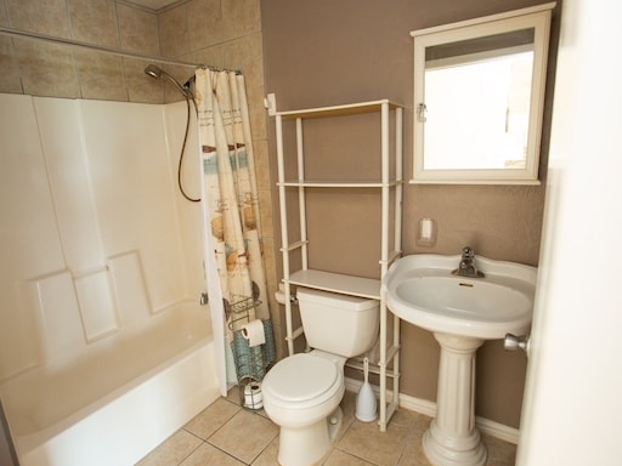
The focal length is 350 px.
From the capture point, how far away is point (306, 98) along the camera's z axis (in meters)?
1.92

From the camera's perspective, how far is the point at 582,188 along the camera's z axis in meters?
0.30

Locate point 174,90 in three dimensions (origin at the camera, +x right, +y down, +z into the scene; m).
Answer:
(-0.98, -1.02, 2.46)

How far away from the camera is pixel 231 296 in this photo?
6.92ft

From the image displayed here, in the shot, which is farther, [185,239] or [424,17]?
[185,239]

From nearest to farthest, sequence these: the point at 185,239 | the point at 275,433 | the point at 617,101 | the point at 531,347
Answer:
the point at 617,101
the point at 531,347
the point at 275,433
the point at 185,239

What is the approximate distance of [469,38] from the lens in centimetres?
150

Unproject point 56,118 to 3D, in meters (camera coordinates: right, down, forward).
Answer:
(-1.47, -0.66, 1.96)

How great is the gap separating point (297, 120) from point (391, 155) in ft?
1.89

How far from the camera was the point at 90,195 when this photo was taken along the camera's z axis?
2.15 meters

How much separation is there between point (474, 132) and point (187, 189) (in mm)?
1959

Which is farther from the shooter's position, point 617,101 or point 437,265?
point 437,265

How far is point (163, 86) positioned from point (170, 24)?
0.40 m

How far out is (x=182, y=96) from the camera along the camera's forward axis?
243 centimetres

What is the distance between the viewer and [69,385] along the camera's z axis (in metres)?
1.98

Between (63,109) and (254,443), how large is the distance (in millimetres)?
2162

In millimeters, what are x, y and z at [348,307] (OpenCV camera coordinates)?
(184, 378, 1749)

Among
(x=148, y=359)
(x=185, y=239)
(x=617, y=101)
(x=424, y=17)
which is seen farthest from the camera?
(x=185, y=239)

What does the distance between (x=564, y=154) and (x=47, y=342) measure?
8.19ft

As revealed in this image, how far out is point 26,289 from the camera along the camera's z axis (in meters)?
1.87

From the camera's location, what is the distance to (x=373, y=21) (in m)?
1.67

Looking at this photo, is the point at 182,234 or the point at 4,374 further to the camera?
the point at 182,234

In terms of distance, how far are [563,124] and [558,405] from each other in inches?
11.1
